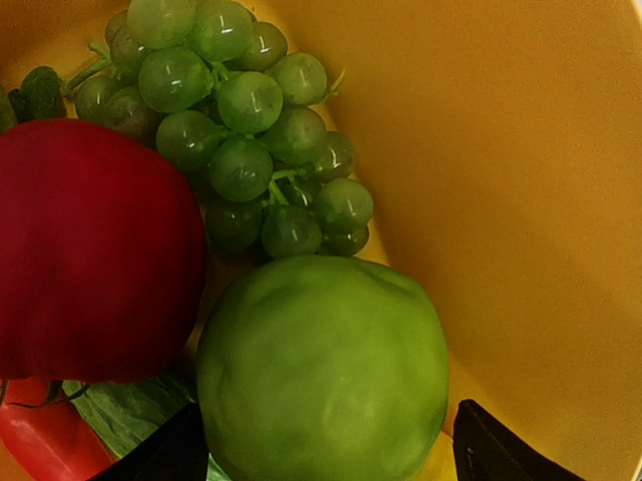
> If the gripper moved sideways into the cucumber seen at <123, 413>, which side of the gripper, left or right, would trail behind the contact, as the camera sees it?
right
> From the camera's view, which side of the cucumber seen at <123, 413>, left or right, is farther from the gripper?
left
> Suppose the robot wants the yellow bin seen at <492, 112> to leave its view as fast as possible. Should it rotate the camera right or left?
left
> To drag the yellow bin seen at <492, 112> away from the centre of the photo, which way should it be pulled, left or right?
right
